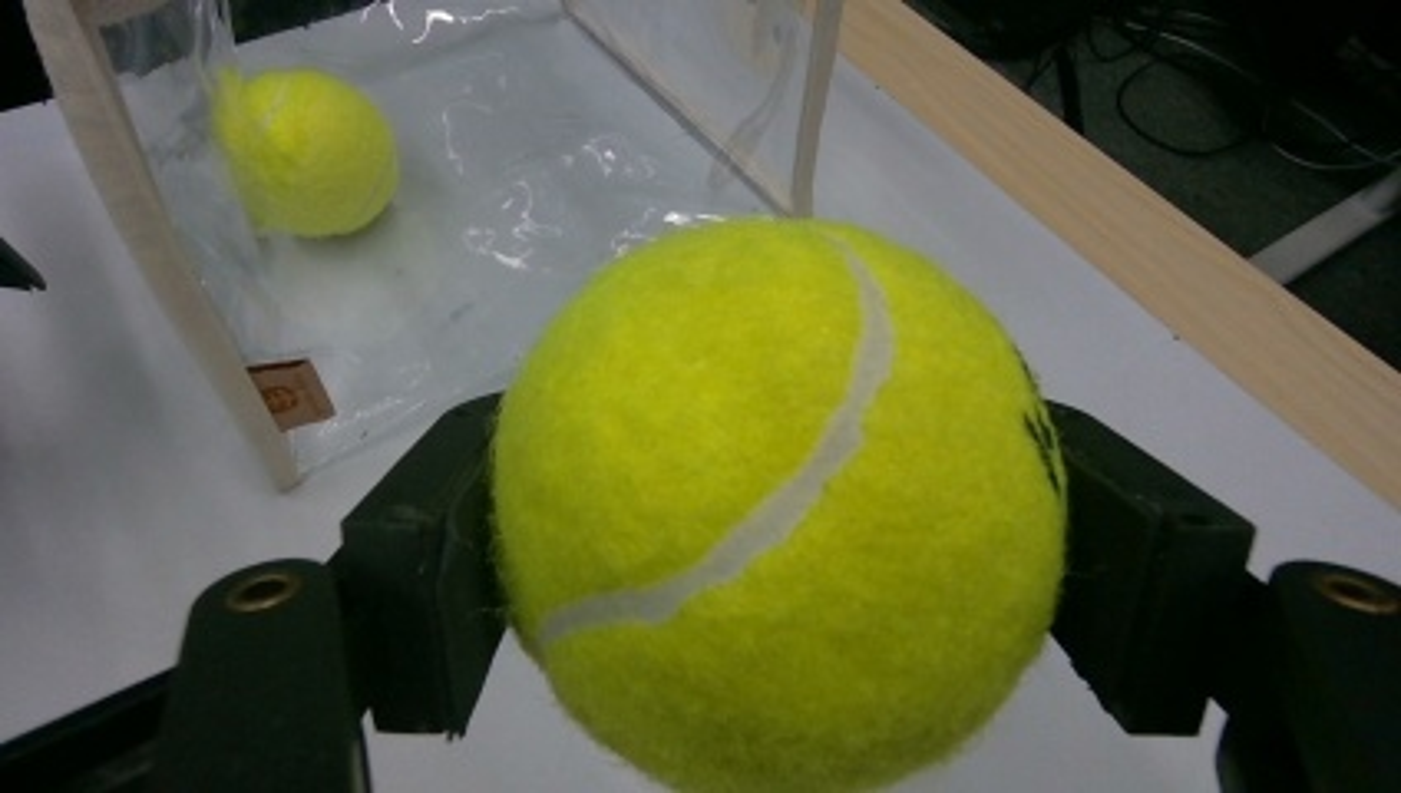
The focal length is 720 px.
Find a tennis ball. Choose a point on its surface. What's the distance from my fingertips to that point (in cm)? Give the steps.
Where the fingertips would meet: pixel (756, 437), depth ≈ 11.2 cm
Tennis ball: pixel (781, 474), depth ≈ 6.1 cm
Forward = object depth - fingertip depth = 6.1 - 11.2 = -5.1 cm
Right of the fingertips ≈ -0.2 cm
Down from the fingertips ≈ 0.0 cm
Total distance = √(forward² + right² + down²) = √((-5.1)² + (-0.2)² + 0.0²) = 5.1 cm
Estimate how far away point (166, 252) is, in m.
0.18
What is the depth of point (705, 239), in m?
0.08
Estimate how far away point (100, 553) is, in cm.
24.4
